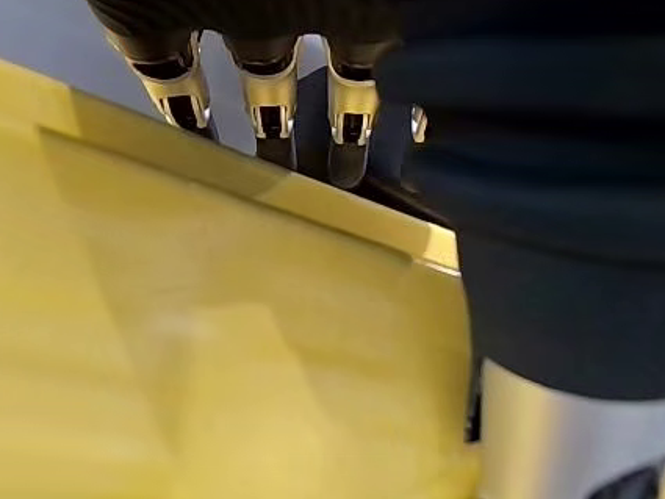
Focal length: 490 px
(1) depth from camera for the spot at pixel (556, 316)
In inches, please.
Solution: 2.4
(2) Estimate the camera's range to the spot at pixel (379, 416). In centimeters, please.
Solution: 9.7
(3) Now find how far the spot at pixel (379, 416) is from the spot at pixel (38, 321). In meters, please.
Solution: 0.065
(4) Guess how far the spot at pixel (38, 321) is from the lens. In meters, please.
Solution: 0.075
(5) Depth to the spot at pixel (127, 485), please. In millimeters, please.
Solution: 82
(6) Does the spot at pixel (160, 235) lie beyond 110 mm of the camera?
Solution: no
